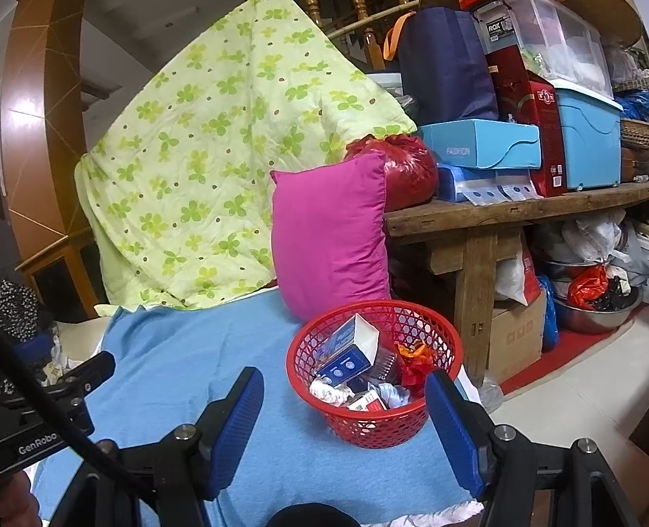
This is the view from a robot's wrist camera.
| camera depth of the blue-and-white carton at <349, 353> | 36 cm |
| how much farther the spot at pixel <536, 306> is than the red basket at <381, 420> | 53 cm |
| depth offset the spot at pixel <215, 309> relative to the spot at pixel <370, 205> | 50 cm |
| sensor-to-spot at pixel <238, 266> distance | 116 cm |
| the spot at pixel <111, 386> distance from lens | 64 cm |
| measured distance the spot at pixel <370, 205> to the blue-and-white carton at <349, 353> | 25 cm |
